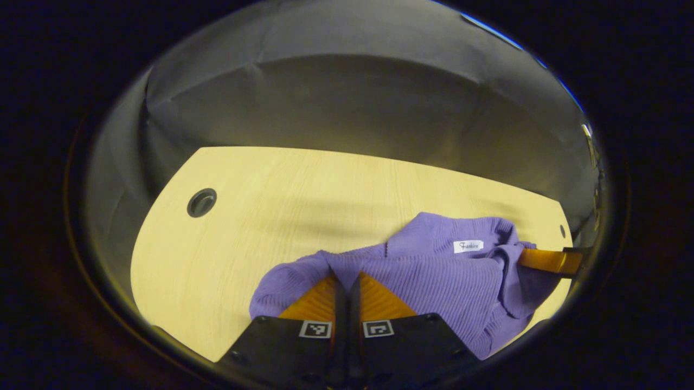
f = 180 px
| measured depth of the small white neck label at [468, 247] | 178 mm |
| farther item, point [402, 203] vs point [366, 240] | point [402, 203] |
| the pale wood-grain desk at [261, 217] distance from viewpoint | 210 mm |
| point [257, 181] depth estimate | 251 mm |
